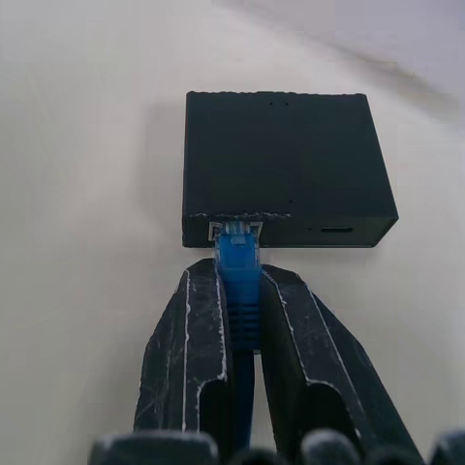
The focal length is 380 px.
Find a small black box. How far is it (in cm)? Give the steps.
Position in the image: (292, 162)
Endpoints: (184, 169), (385, 169)
Size in the image = 385 - 184 = 201 px
Real size ~ 5.5 cm
Distance from the camera = focal length * real size / size in the image = 380 * 5.5 / 201 = 10.4 cm
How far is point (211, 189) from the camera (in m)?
0.098
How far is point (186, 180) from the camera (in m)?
0.100
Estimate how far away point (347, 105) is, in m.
0.113
